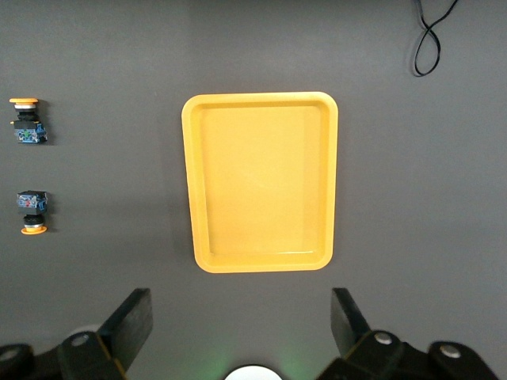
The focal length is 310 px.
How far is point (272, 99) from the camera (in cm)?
51.8
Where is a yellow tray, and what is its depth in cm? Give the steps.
Pixel: (261, 150)
Endpoints: (259, 94), (264, 271)
Size in the image = sqrt((264 - 259)**2 + (271 - 94)**2) = 177 px
Actual size ~ 33.2 cm
Distance from the camera = focal length * actual size / size in the image = 310 * 33.2 / 177 = 58.1 cm
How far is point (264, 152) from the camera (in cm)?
56.2
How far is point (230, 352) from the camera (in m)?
0.685
